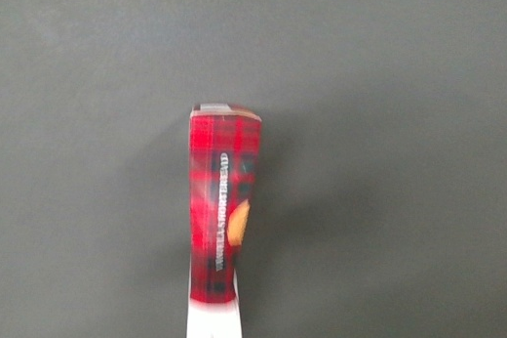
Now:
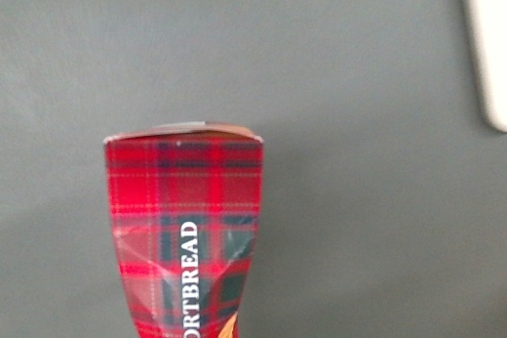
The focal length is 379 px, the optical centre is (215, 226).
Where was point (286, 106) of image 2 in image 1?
[332, 13]
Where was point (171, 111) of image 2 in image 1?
[200, 24]
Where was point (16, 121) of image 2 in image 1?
[34, 43]
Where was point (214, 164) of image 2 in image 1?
moved
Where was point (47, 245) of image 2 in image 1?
[73, 182]
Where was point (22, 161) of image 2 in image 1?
[43, 88]
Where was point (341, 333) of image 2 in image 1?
[396, 282]
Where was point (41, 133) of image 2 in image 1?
[61, 55]
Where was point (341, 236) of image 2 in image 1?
[397, 169]
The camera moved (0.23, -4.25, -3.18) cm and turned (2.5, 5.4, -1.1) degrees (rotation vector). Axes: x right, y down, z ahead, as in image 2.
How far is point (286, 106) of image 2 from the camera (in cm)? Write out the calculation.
In image 1: (332, 13)
Lens distortion: small
Corrected for the turn = (332, 13) rotated by (-2.5, -5.4, 1.1) degrees = (295, 41)
Shift in y = 41 - 106 = -65 px
Pixels from centre = 41 - 226 = -185 px
Depth = (focal length * move down - pixels from centre * move ahead) / shift = (379 * (-4.25) - (-185) * (-3.18)) / (-65) = (-1610.75 - 588.3) / (-65) = -2199.05 / (-65) = 33.8 cm
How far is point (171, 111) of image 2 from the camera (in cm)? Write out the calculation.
In image 1: (200, 24)
Lens distortion: small
Corrected for the turn = (200, 24) rotated by (-2.5, -5.4, 1.1) degrees = (168, 43)
Shift in y = 43 - 111 = -68 px
Pixels from centre = 43 - 226 = -183 px
Depth = (focal length * move down - pixels from centre * move ahead) / shift = (379 * (-4.25) - (-183) * (-3.18)) / (-68) = (-1610.75 - 581.94) / (-68) = -2192.69 / (-68) = 32.2 cm
